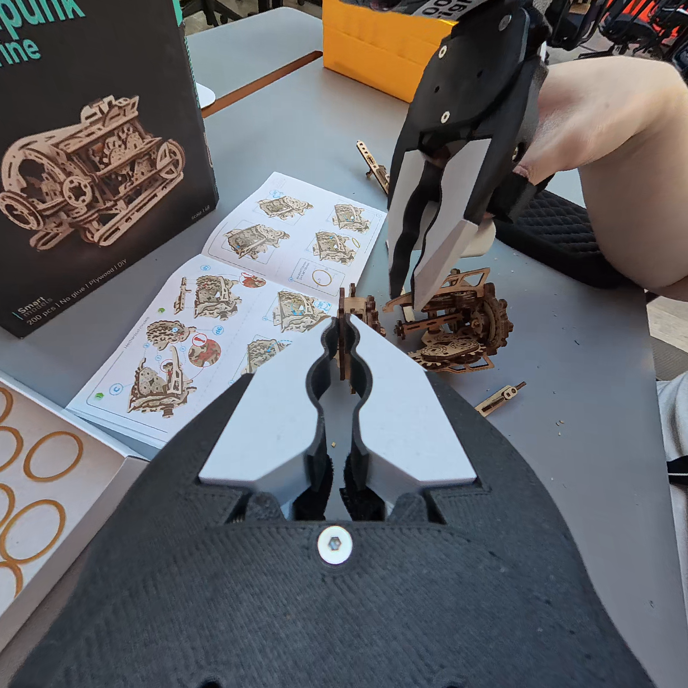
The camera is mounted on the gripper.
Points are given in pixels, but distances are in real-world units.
| pixel [555, 110] / pixel [649, 611] distance | 31.8 cm |
| viewer distance to pixel [608, 215] | 26.7 cm |
| pixel [555, 110] depth estimate | 17.3 cm |
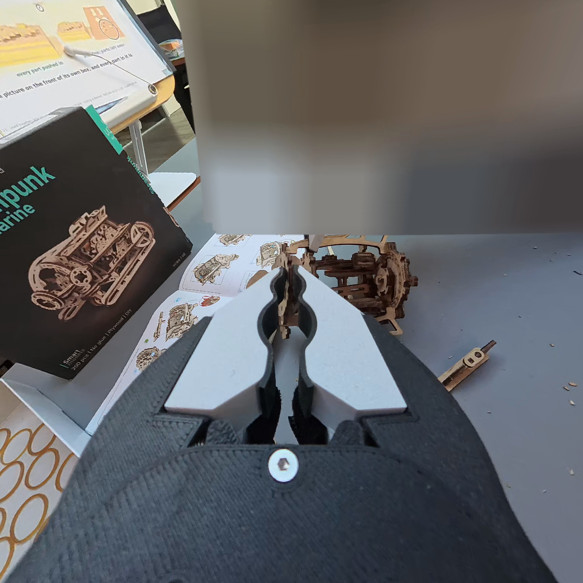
| pixel [97, 329] / pixel [39, 6] distance | 38.0 cm |
| viewer distance to pixel [305, 439] | 17.3 cm |
| pixel [0, 491] depth estimate | 20.3 cm |
